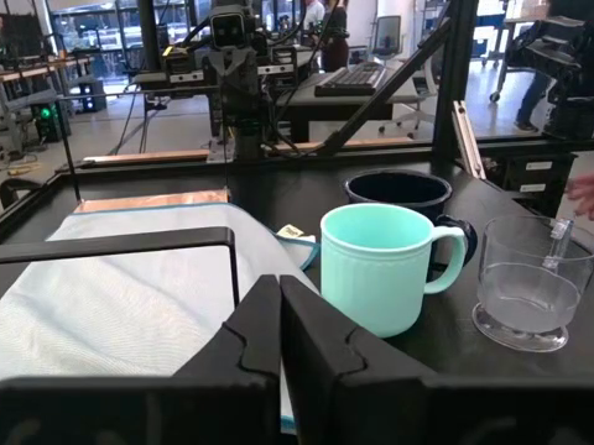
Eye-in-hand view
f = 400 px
Q1. If the camera stays put, does the mug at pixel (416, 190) need to go right or left to end up horizontally centred?
A1. Left.

Q2. Is the turquoise cup narrower than 9 centimeters or not? Reply YES or NO.
A2. NO.

Q3. Hey, how would you shift the mug at pixel (416, 190) so it ends up where the turquoise cup at pixel (378, 235) is? Use the camera's left/right, up/down and forward/back. Measure in cm.
A3. Left 6 centimeters / down 4 centimeters / back 7 centimeters.

